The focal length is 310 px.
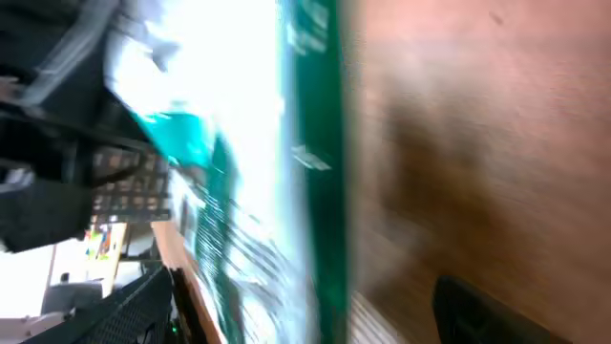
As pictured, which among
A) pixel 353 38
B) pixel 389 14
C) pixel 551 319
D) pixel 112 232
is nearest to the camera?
pixel 551 319

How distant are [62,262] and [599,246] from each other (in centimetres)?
309.0

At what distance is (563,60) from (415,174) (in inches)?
3.67

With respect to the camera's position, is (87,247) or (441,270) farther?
(87,247)

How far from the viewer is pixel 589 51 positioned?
14.0 cm

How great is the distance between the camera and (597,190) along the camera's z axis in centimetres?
13.1

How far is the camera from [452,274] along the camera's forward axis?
0.174 m

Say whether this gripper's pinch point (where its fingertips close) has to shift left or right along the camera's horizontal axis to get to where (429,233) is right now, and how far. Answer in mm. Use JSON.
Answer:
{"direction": "right", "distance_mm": 78}

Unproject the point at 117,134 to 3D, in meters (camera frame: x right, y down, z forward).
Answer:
(-0.093, -0.019, 0.156)

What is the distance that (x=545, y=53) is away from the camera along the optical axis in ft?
0.503

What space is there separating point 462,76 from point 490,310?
0.157m

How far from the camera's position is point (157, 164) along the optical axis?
46.5 cm

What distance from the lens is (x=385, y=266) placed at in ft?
0.692

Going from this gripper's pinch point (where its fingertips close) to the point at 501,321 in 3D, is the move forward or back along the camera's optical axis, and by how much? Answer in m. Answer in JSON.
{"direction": "back", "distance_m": 0.031}

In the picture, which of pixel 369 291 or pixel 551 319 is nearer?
pixel 551 319

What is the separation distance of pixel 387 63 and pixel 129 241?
247.9 centimetres

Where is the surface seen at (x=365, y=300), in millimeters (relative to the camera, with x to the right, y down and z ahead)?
(45, 92, 220)

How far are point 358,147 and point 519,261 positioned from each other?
13.1 centimetres

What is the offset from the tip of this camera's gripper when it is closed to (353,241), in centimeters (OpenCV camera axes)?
(3.9, 1.9, 14.2)

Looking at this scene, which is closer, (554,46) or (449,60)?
(554,46)

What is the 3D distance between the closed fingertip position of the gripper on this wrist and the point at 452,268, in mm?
118

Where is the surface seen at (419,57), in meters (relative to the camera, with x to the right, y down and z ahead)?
(0.081, -0.078, 0.213)

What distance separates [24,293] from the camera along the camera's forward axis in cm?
226.2

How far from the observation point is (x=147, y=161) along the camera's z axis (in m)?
0.453

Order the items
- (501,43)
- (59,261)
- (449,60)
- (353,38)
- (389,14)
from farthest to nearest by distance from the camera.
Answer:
(59,261), (353,38), (389,14), (449,60), (501,43)

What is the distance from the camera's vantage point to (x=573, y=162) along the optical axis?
0.139 meters

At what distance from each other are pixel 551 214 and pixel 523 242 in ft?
0.059
